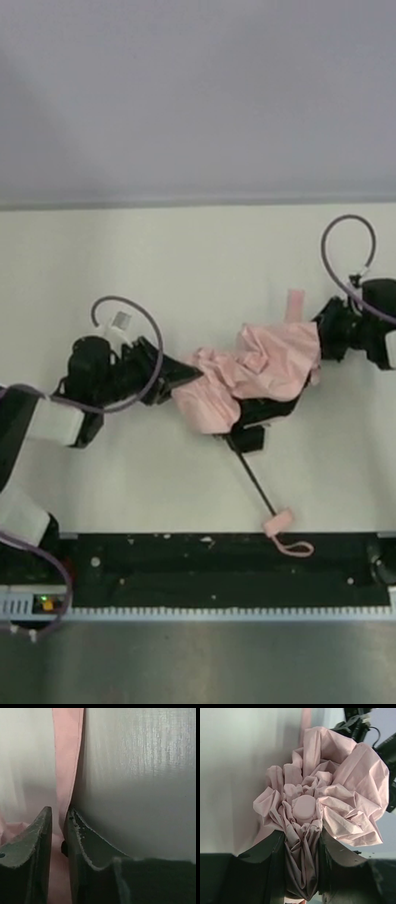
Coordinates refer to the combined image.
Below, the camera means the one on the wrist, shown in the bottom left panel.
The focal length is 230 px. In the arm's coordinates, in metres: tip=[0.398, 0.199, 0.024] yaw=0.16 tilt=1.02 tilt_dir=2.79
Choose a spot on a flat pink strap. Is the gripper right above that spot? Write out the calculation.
Flat pink strap: pixel (69, 726)
Spot straight below the gripper: (63, 810)
Gap right in the picture: about 0.003 m
Gap up in the picture: about 0.055 m
Picture right, in the arm's axes = (cos(yaw), sin(yaw)) = (cos(0.16), sin(0.16)) = (0.987, 0.159)
Picture up, in the arm's axes = (-sin(yaw), cos(yaw)) = (-0.159, 0.987)
Move = gap right * picture right + gap up * picture up = 0.003 * (0.987, 0.159) + 0.055 * (-0.159, 0.987) = (-0.006, 0.055) m
Goal = tip + move = (0.398, 0.199) + (-0.006, 0.055) = (0.392, 0.254) m
Distance to move = sqrt((-0.006)^2 + 0.055^2) = 0.055 m
Lined up (within 0.02 m)? 0.055 >= 0.02, so no
